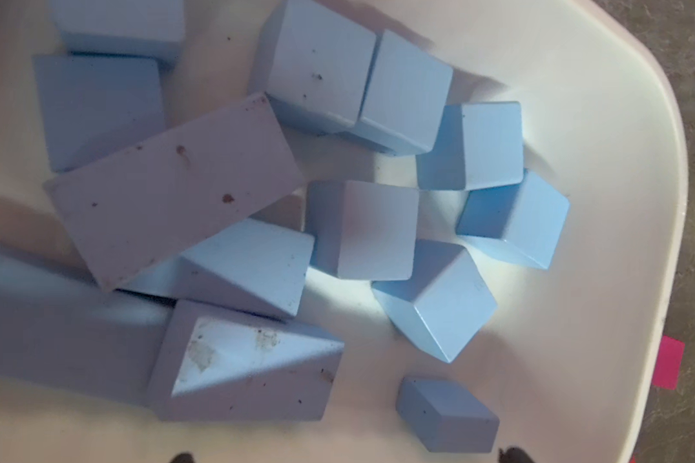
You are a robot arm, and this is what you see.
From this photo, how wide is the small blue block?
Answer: 2.7 centimetres
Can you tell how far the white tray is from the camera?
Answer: 16.5 centimetres
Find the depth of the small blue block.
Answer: 16.4 centimetres
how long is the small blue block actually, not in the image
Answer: 4.0 centimetres
